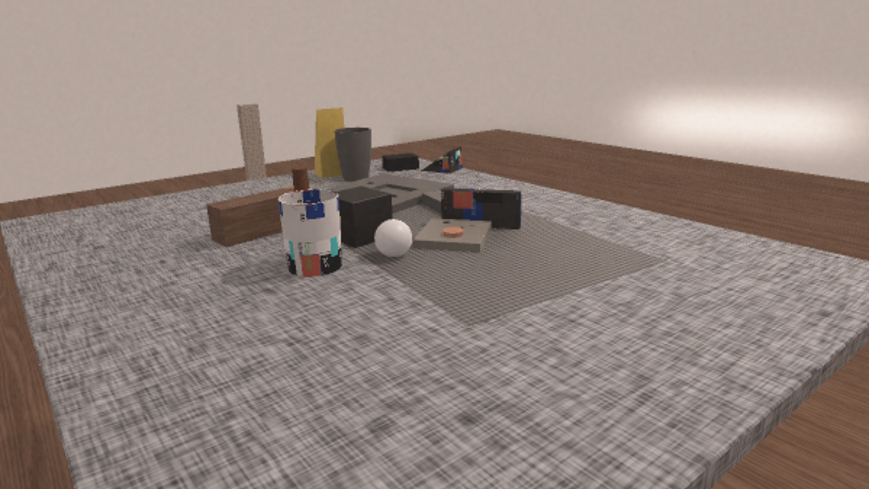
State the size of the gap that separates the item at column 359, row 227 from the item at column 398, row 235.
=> approx. 44 mm
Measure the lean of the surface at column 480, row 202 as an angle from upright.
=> approx. 0 degrees
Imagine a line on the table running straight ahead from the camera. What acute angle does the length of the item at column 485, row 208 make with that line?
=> approx. 76 degrees
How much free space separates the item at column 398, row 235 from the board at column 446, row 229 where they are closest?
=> approx. 17 mm
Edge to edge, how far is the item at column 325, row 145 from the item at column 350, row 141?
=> approx. 12 mm
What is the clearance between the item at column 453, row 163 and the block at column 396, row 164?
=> approx. 13 mm
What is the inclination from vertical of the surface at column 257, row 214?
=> approx. 0 degrees
